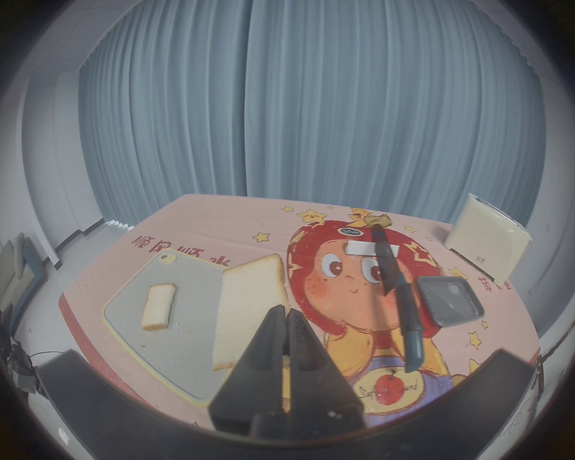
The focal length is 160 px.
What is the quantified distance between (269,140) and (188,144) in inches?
24.60

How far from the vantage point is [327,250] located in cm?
31.8

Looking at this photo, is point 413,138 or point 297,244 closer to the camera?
point 297,244

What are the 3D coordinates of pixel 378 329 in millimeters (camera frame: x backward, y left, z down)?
(-175, -127, 139)

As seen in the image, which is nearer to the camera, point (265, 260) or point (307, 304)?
point (265, 260)

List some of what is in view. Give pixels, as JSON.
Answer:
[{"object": "shallow dark grey rectangular tray", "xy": [451, 300]}]

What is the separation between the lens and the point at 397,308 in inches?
6.19

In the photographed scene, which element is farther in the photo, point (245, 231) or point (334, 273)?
point (245, 231)

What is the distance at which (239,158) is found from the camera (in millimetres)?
953

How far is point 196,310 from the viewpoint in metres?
0.189

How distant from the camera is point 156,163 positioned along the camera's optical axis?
1.081 meters

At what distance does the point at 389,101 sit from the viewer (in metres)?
0.603

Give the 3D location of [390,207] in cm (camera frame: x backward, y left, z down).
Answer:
(-95.2, -71.5, -15.8)

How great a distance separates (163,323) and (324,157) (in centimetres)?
100.1

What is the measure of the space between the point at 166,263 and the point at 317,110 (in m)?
0.963

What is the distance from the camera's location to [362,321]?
0.188m

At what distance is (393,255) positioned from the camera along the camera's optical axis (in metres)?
0.212

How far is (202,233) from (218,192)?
0.877 meters
